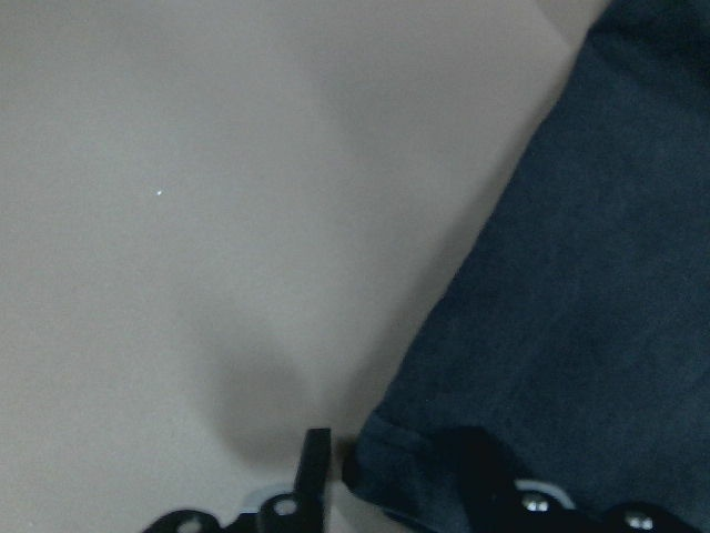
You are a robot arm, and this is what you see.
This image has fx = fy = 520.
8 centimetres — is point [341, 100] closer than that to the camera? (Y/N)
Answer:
N.
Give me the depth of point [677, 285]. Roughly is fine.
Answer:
18 centimetres.
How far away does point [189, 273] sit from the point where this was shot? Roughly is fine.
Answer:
18 centimetres.
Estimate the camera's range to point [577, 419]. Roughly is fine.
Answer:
18 centimetres.
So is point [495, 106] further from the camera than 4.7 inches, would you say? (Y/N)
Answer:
Y.
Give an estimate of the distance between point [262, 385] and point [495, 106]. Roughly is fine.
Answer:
13 centimetres.
